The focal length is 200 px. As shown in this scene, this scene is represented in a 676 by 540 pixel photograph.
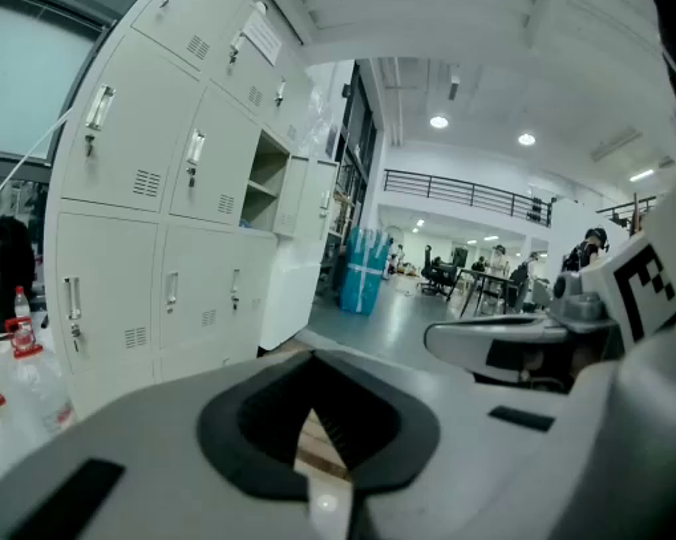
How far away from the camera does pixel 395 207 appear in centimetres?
551.1

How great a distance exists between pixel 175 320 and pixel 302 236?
643 millimetres

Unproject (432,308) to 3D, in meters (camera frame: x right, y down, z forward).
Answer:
(1.584, 0.649, 3.263)

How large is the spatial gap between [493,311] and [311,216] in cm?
451.1

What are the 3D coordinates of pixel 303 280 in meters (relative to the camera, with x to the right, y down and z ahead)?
(-0.217, 0.069, 1.251)

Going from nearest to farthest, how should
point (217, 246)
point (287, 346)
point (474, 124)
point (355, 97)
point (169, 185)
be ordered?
point (169, 185), point (217, 246), point (287, 346), point (355, 97), point (474, 124)

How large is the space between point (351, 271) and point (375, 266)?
24.7 centimetres

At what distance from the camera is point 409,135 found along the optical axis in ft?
17.149

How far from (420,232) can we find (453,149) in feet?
9.138

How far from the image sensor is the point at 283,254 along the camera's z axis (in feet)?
3.253

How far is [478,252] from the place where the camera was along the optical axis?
5.386 meters

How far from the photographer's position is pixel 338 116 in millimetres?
2020

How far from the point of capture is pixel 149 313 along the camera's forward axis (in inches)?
16.47

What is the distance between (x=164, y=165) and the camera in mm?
357

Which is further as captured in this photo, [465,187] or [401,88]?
[465,187]

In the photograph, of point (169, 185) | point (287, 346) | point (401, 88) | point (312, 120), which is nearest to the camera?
point (169, 185)

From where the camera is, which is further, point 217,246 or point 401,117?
point 401,117

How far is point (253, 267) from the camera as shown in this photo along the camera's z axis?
0.837 metres

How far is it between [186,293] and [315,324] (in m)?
1.154

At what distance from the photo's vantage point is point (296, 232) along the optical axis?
93.8 cm

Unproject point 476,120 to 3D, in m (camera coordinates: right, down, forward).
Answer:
(3.667, -3.714, 3.929)

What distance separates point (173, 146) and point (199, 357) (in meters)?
0.745

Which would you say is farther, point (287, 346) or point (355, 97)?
point (355, 97)
